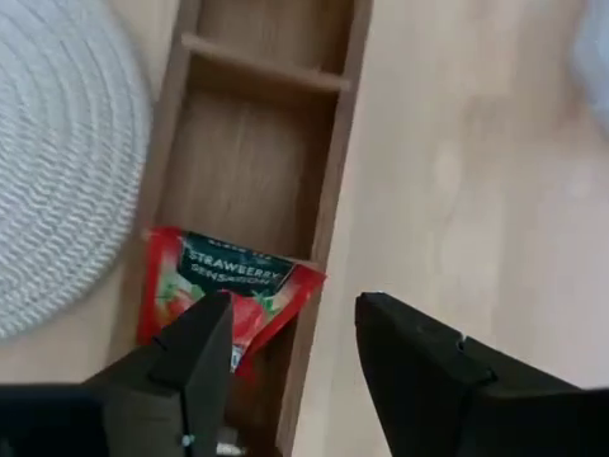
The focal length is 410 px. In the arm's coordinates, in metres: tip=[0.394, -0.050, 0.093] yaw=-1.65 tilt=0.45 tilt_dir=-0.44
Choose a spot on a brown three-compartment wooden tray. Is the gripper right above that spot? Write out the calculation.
Brown three-compartment wooden tray: pixel (265, 165)
Going straight down, the gripper lands at: (269, 289)
Offset right in the image: about 0.010 m
Offset up in the image: about 0.055 m
Image right, in the arm's axes = (cos(yaw), sin(yaw)) = (cos(-1.65), sin(-1.65)) = (-0.079, -0.997)
Image up, in the arm's axes = (-sin(yaw), cos(yaw)) = (0.997, -0.079)
Move = offset right * image right + offset up * image up = 0.010 * (-0.079, -0.997) + 0.055 * (0.997, -0.079) = (0.054, -0.014) m
Goal = tip + move = (0.394, -0.050) + (0.054, -0.014) = (0.448, -0.064) m
Length of the move = sqrt(0.054^2 + (-0.014)^2) = 0.056 m
Lined up (within 0.02 m)? 0.056 >= 0.02, so no
